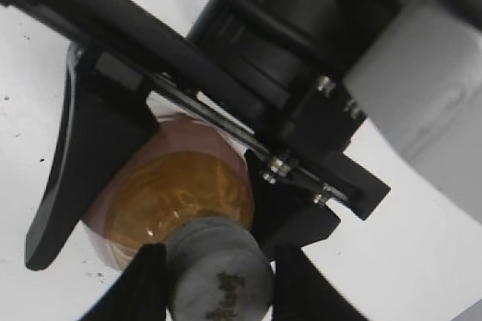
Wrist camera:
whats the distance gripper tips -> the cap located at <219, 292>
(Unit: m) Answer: Roughly 0.013 meters.
